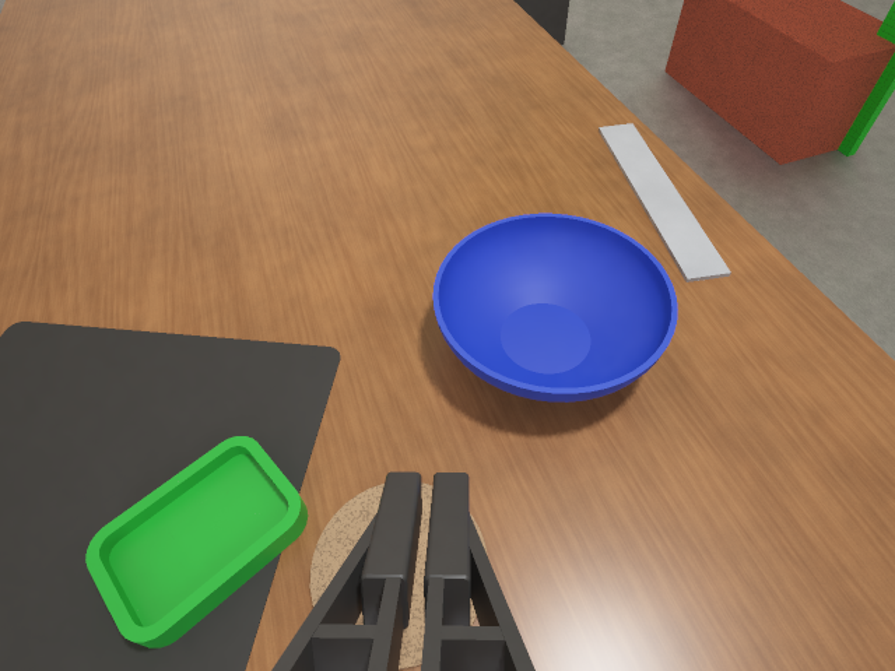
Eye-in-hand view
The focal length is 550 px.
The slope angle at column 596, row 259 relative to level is 52 degrees.
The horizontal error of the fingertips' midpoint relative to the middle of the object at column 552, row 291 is 16.5 centimeters.
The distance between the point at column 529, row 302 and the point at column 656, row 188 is 16.0 centimeters.
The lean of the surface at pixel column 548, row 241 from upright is 32 degrees.
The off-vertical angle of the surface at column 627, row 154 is 90 degrees.
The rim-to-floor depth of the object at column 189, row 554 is 0.9 centimeters.
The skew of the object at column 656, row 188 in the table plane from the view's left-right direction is 81 degrees.
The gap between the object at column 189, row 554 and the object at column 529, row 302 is 10.7 centimeters.
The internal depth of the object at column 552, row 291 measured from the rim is 4.2 centimeters.
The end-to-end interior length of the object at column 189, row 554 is 8.0 centimeters.
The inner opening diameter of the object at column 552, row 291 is 13.0 centimeters.
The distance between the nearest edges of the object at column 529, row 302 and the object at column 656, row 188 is 5.4 centimeters.
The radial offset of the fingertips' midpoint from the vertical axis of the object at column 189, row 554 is 12.5 centimeters.
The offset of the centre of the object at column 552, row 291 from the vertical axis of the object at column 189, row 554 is 22.0 centimeters.
